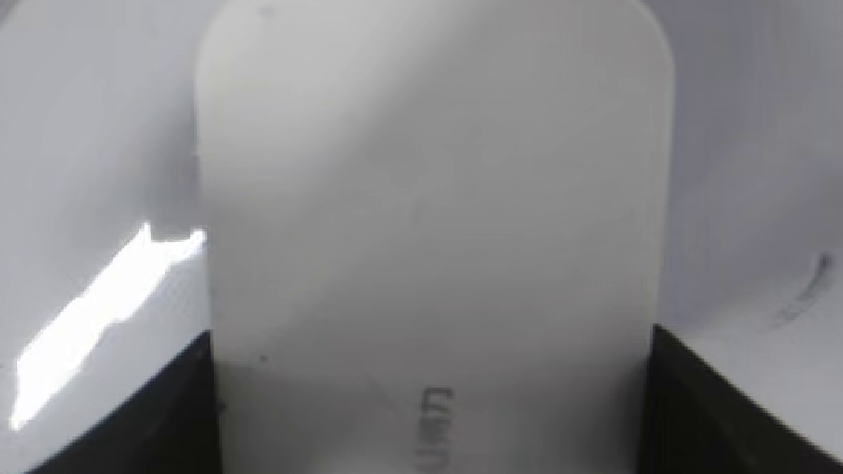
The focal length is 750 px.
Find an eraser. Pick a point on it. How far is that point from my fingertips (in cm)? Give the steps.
Where the fingertips would meet: pixel (430, 378), depth ≈ 12.1 cm
Eraser: pixel (435, 158), depth ≈ 10.0 cm
Forward = object depth - fingertip depth = 10.0 - 12.1 = -2.1 cm
Right of the fingertips ≈ 0.1 cm
Down from the fingertips ≈ -3.4 cm
Total distance = sqrt(forward^2 + right^2 + down^2) = sqrt((-2.1)^2 + 0.1^2 + (-3.4)^2) = 4.0 cm
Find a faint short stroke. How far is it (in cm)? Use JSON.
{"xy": [814, 286], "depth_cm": 14.6}
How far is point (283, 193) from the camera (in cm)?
10.0
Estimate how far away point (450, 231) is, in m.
0.10
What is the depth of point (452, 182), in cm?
10.0
